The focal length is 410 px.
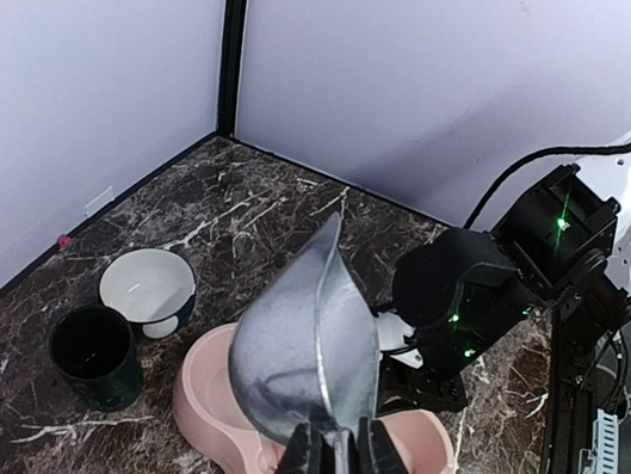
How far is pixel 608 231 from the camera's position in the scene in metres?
0.24

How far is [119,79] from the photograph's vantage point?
0.55 meters

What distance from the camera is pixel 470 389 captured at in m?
0.46

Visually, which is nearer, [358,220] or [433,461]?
[433,461]

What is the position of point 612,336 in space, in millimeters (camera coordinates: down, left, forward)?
(163, -469, 519)

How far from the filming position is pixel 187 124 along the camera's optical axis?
29.84 inches

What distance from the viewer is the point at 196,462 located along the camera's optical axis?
358mm

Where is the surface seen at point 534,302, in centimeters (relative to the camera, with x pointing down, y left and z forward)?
(4.9, -15.8, 26.4)

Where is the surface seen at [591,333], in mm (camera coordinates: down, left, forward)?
(146, -400, 494)

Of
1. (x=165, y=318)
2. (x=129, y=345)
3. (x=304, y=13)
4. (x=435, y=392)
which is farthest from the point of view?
(x=304, y=13)

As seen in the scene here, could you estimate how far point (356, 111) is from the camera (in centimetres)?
73.8

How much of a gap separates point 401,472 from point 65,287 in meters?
0.54

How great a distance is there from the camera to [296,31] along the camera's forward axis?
0.70 meters

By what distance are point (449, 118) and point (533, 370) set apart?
0.43 meters

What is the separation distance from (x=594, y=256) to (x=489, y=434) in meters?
0.28

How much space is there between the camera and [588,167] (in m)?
0.26

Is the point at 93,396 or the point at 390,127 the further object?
the point at 390,127

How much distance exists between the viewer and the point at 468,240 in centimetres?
25.3

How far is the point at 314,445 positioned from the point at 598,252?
10.36 inches

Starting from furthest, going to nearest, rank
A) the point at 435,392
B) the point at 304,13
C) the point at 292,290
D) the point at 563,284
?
the point at 304,13
the point at 435,392
the point at 563,284
the point at 292,290

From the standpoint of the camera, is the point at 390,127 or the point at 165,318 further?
the point at 390,127

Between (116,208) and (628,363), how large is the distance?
857 millimetres

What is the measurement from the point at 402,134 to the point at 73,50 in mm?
563
